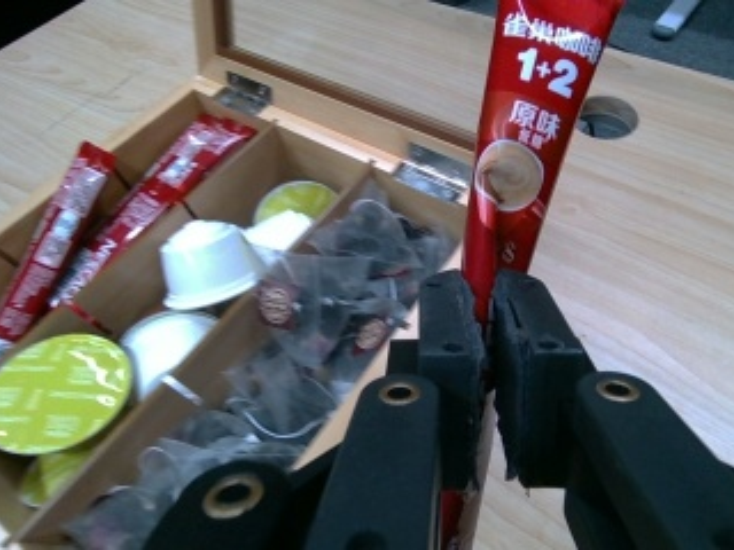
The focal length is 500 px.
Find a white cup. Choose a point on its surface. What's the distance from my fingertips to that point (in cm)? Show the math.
Where the fingertips would meet: at (474, 304), depth ≈ 11.2 cm
White cup: at (214, 269), depth ≈ 23.7 cm
Ahead = object depth − fingertip depth = 23.7 − 11.2 = 12.5 cm
Right of the fingertips ≈ -11.4 cm
Down from the fingertips ≈ -0.9 cm
Distance = √(ahead² + right² + down²) = √(12.5² + (-11.4)² + (-0.9)²) = 16.9 cm
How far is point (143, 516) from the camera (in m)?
0.19
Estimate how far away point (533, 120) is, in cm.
8.9
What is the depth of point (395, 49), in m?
0.44
